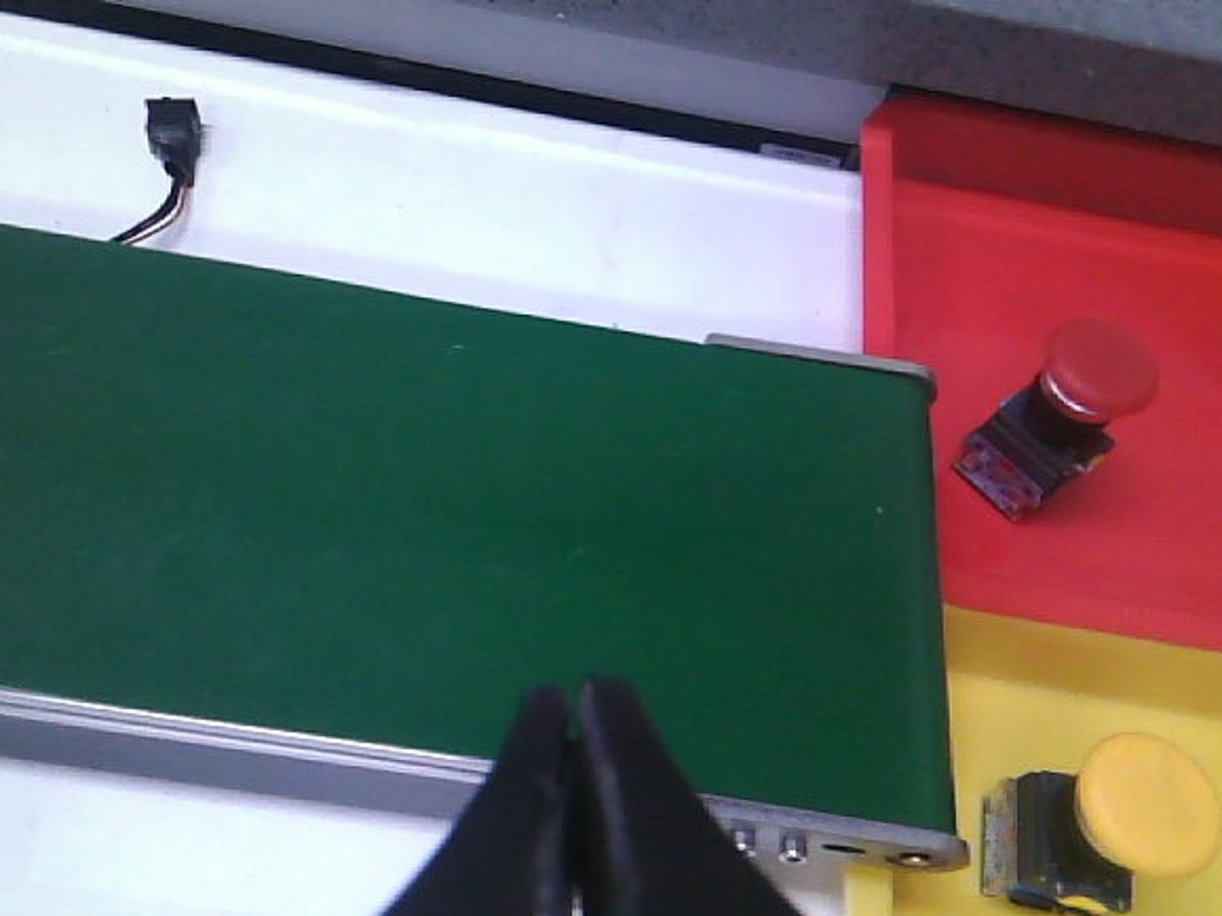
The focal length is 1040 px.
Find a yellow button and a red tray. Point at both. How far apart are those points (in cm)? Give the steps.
Yellow button: at (1096, 824), depth ≈ 27.4 cm
Red tray: at (1147, 233), depth ≈ 49.2 cm
Difference across the image ≈ 24.5 cm
Depth difference = 49.2 - 27.4 = 21.8 cm
Total distance = √(difference across the image² + depth difference²) = √(24.5² + 21.8²) = 32.8 cm
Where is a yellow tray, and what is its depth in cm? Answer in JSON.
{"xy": [1170, 699], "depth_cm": 36.6}
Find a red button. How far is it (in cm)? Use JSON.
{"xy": [1060, 414], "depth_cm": 35.7}
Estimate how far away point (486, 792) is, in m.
0.088
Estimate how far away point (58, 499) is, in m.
0.293
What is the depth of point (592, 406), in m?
0.328
